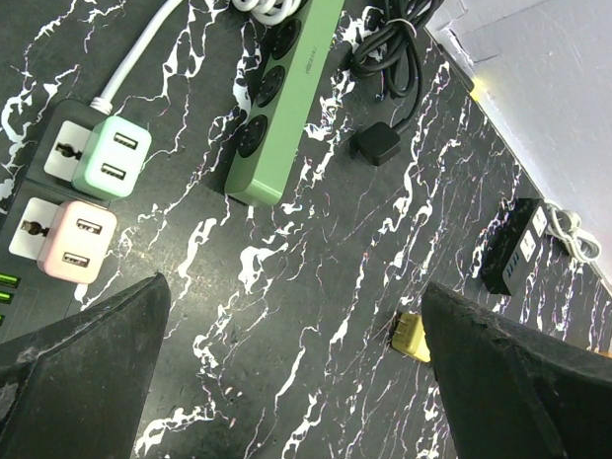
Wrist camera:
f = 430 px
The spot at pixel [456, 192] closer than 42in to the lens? Yes
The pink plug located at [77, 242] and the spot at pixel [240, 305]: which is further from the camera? spot at pixel [240, 305]
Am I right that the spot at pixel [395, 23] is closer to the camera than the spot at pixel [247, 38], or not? No
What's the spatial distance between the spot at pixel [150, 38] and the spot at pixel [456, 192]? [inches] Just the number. 15.7
